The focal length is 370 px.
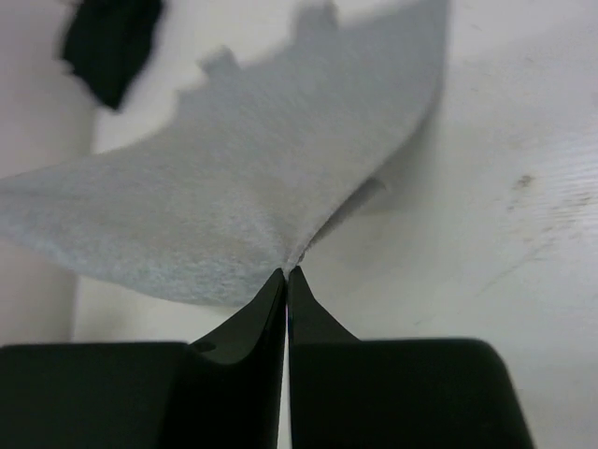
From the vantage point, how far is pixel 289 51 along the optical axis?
37.7cm

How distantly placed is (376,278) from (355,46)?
204 mm

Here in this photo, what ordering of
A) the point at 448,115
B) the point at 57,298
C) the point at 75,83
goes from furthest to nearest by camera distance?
the point at 75,83 > the point at 57,298 > the point at 448,115

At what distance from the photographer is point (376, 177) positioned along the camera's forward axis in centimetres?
29.6

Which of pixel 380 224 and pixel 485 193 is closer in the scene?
pixel 485 193

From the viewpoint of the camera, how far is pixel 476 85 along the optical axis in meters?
0.256

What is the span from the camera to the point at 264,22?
41.6cm

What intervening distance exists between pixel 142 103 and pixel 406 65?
0.464m

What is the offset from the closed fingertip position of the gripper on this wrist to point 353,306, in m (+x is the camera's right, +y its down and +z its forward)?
(0.048, 0.044, 0.148)

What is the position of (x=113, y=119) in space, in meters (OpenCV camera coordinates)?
(-0.342, -0.198, 0.666)

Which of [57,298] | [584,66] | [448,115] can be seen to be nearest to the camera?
[584,66]

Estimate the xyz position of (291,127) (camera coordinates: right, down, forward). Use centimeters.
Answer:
(-0.8, -9.2, 33.9)

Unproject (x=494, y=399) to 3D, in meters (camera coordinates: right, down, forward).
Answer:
(0.016, 0.014, 0.030)

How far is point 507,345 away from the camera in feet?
0.737

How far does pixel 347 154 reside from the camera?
0.302 metres

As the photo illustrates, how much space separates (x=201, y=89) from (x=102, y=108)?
36.2 cm

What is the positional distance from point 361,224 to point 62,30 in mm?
809

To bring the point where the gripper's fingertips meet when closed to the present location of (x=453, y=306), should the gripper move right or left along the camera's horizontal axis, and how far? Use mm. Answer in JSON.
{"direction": "right", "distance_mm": 109}

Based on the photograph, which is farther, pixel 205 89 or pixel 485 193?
pixel 205 89

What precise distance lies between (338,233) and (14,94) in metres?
0.719

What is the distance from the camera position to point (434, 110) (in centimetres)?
27.4

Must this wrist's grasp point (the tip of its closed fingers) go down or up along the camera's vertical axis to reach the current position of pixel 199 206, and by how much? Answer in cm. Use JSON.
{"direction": "up", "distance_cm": 3.7}

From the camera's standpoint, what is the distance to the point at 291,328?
0.087m

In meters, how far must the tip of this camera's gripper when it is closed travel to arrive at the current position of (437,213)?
0.156

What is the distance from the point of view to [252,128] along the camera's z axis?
36.4cm

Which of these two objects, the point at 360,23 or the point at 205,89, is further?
the point at 205,89
